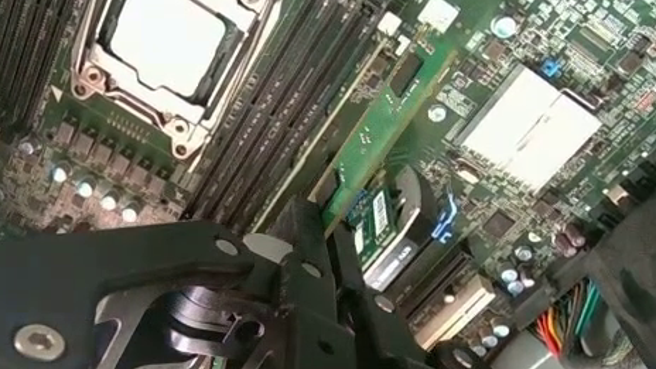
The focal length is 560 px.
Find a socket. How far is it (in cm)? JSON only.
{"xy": [164, 36], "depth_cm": 24.6}
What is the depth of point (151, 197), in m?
0.29
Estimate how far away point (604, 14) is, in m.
0.23
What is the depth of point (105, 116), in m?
0.28
